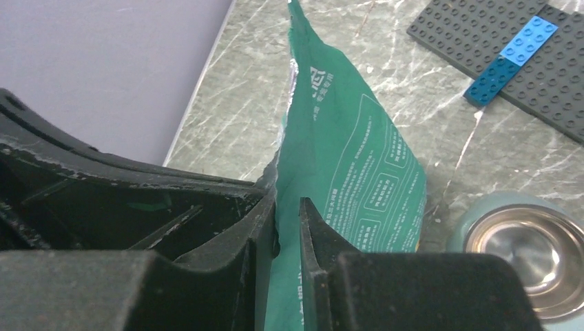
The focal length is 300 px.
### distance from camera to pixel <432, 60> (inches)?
About 18.0 in.

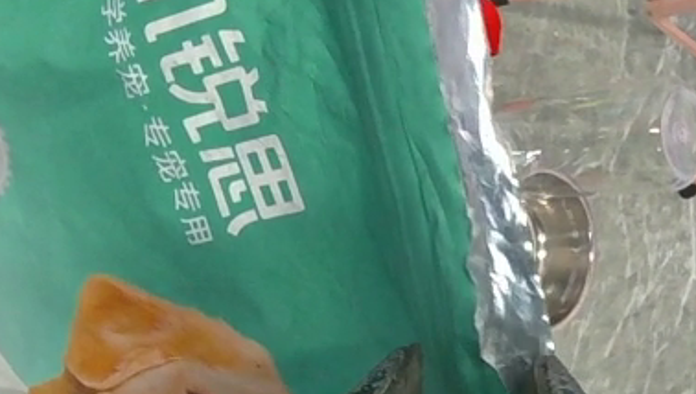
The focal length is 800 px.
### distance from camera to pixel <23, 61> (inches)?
About 7.4 in.

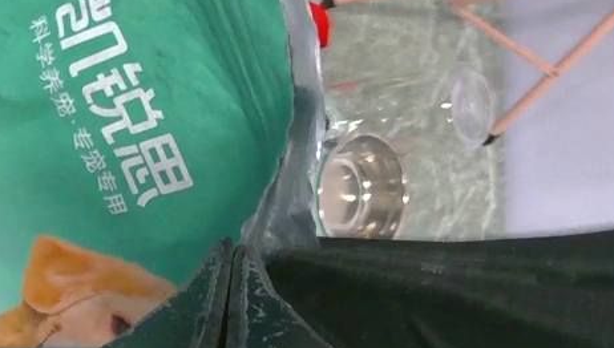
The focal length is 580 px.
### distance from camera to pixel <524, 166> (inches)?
About 34.4 in.

